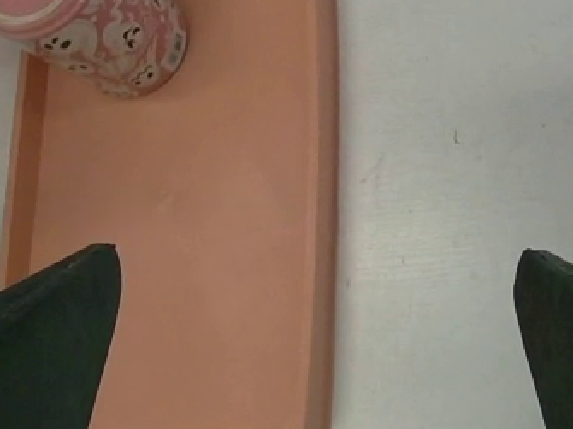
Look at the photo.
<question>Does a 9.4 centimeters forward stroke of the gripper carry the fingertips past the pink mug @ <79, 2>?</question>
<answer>no</answer>
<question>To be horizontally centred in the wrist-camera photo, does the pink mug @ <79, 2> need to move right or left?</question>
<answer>right</answer>
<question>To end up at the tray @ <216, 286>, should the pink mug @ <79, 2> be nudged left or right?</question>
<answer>right</answer>
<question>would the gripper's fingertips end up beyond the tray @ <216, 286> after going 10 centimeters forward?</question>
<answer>no</answer>
